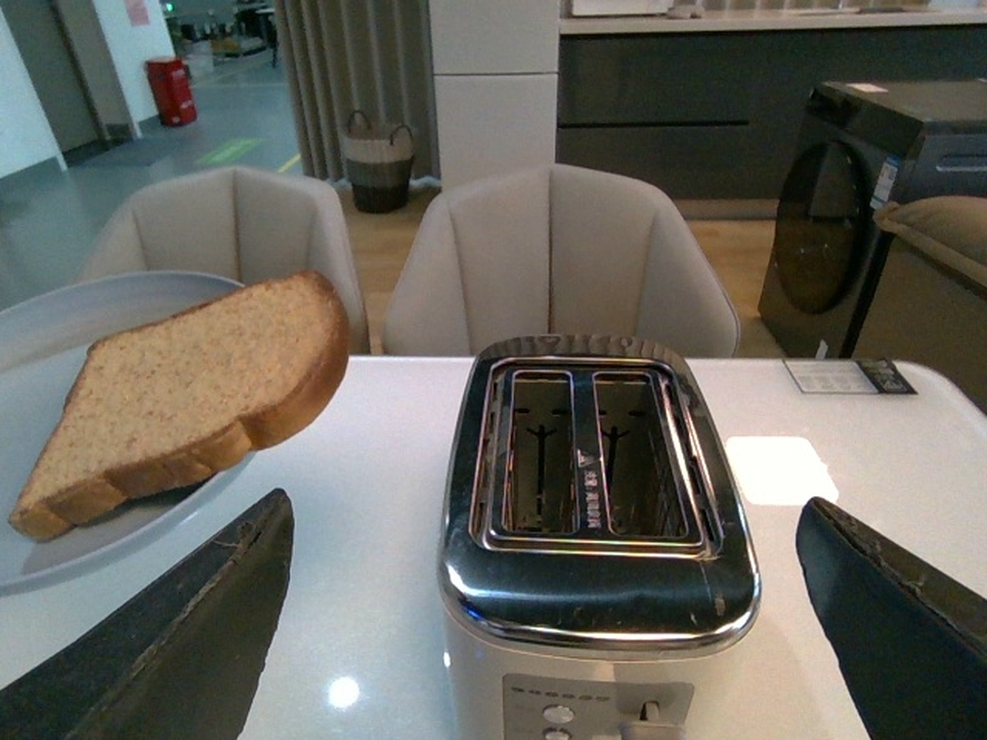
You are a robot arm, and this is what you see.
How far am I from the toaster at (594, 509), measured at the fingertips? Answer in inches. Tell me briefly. It's 8.4 inches.
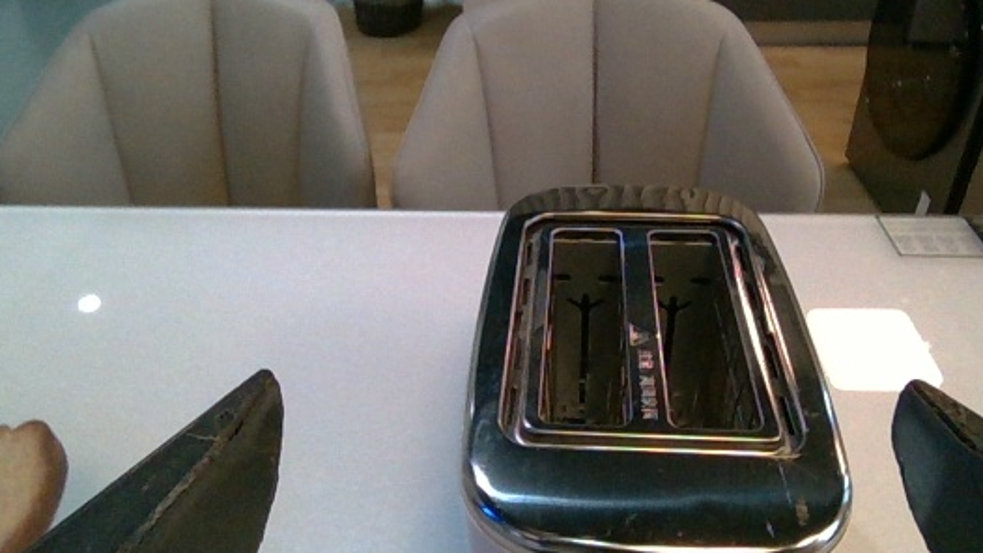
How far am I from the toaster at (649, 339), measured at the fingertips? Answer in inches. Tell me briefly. It's 9.5 inches.
